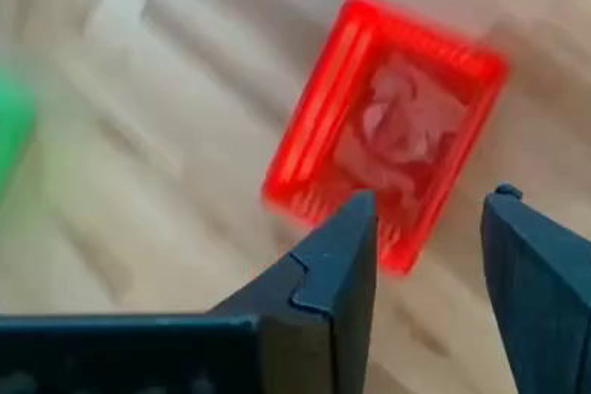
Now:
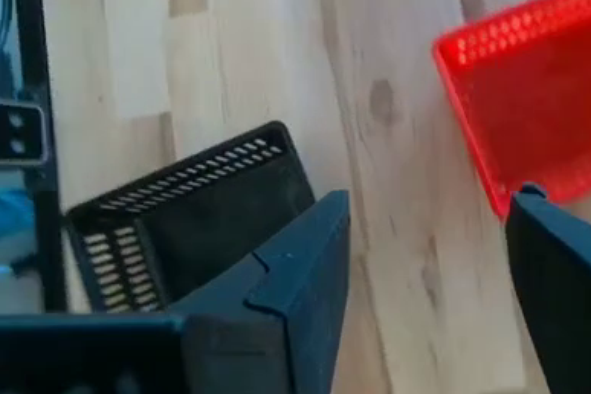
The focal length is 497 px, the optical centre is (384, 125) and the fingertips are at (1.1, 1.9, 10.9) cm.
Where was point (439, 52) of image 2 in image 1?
[269, 195]
